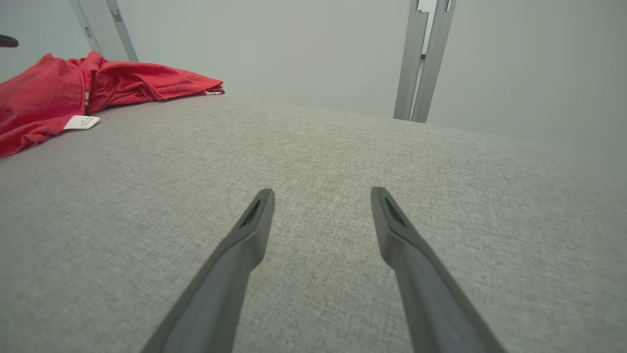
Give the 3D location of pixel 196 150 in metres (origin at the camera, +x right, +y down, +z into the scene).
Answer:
(-0.106, -0.022, 0.218)

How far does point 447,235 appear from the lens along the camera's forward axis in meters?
0.131

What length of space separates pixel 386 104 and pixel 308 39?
0.240 meters

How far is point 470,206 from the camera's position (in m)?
0.149

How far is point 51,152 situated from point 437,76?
0.613 metres

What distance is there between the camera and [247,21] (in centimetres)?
61.6

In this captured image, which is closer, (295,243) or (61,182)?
(295,243)

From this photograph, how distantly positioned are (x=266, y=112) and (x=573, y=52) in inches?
20.26

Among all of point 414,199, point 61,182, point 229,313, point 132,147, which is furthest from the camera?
point 132,147

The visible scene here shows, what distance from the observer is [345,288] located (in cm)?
11.0

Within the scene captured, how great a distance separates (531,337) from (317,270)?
3.52 inches

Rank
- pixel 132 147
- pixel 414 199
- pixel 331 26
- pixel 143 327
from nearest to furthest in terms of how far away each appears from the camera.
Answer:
pixel 143 327 → pixel 414 199 → pixel 132 147 → pixel 331 26

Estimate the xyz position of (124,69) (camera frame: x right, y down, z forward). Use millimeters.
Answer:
(-267, -150, 332)

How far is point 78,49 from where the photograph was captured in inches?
29.52

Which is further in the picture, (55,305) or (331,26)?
(331,26)

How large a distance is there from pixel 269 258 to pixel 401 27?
526 millimetres

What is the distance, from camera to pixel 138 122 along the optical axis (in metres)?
0.284

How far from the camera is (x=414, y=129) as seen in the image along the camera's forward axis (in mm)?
260

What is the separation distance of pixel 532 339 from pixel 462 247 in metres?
0.045

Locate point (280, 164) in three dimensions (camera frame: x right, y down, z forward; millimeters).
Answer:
(-26, -9, 194)

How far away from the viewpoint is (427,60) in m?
0.488

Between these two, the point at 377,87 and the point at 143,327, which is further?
the point at 377,87

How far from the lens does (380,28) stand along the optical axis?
19.37 inches
